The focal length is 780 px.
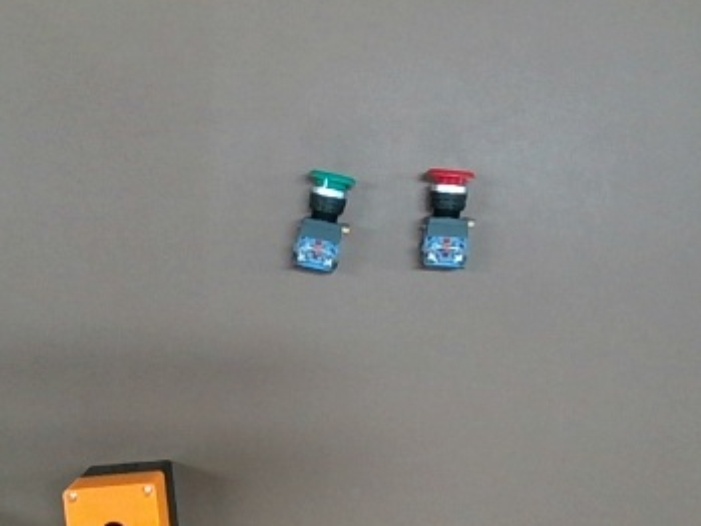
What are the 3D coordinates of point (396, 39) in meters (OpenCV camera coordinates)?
(0.037, -0.181, 0.637)

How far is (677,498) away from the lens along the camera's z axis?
0.656 metres

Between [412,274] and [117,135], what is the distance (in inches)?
10.54

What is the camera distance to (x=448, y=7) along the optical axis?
2.088 feet

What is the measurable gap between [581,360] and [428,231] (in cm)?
17.1

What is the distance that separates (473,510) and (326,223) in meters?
0.274

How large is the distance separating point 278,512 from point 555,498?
23.7 centimetres

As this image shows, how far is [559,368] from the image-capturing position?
2.134 feet

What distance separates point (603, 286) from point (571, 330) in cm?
4.5

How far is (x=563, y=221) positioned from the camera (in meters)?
0.646

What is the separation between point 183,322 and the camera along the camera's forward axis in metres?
0.646

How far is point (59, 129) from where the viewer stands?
0.638 meters

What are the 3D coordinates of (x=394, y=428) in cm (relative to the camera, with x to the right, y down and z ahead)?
(3.7, 14.0, 65.1)

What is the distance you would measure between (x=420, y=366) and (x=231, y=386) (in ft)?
0.522

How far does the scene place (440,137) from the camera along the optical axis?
0.642 metres

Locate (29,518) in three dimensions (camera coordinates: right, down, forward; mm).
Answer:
(-275, 219, 650)

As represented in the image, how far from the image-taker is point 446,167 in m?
0.643

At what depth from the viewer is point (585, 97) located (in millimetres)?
641
